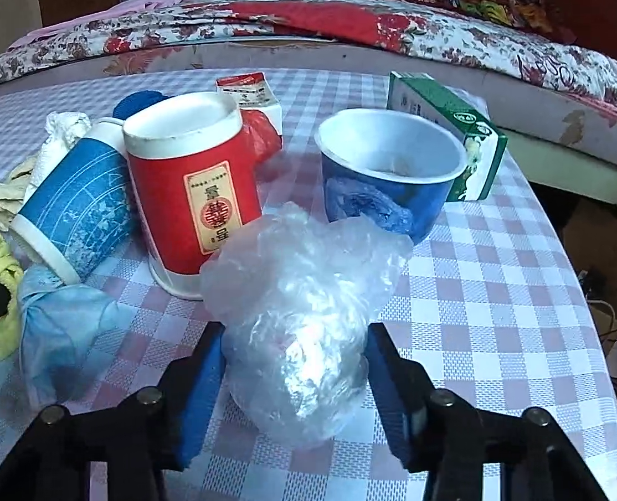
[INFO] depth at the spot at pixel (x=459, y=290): 16 centimeters
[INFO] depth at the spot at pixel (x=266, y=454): 11 centimeters
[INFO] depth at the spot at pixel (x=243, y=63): 49 centimeters
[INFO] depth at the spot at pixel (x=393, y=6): 60 centimeters
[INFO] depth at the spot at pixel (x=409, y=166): 20 centimeters
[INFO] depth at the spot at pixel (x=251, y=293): 11 centimeters
